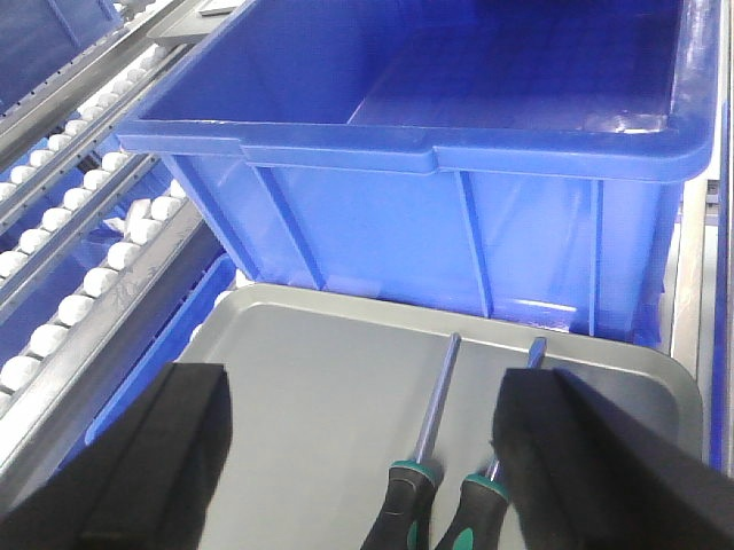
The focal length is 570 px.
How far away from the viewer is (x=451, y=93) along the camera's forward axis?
2.028 feet

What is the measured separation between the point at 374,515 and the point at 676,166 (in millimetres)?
242

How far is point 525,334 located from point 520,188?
0.118 meters

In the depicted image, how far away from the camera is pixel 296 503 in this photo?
34.6 centimetres

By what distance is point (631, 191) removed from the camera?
0.272 metres

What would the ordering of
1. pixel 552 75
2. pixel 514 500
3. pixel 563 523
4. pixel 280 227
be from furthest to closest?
pixel 552 75 > pixel 280 227 > pixel 514 500 > pixel 563 523

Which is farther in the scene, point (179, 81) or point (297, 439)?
point (179, 81)

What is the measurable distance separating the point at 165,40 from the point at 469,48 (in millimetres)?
566

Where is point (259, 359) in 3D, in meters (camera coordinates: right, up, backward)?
(-0.081, -0.078, -0.430)

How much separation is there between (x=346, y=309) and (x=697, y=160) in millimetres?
261

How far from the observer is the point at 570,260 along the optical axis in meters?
0.320

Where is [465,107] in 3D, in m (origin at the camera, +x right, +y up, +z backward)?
(0.102, 0.157, -0.595)

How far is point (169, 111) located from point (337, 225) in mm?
149

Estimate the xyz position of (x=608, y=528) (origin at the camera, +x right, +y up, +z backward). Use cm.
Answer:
(3.1, -3.5, -7.3)

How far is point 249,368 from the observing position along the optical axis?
1.402 ft

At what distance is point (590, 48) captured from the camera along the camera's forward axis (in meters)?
0.601

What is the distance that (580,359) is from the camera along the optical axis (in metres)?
0.356

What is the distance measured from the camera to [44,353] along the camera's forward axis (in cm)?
51.5

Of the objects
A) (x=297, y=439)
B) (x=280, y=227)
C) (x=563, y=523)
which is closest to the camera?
(x=563, y=523)

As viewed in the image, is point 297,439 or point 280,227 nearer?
point 297,439

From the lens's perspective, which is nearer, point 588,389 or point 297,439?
point 588,389

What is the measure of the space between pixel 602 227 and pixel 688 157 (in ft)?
0.214

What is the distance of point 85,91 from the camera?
963 millimetres
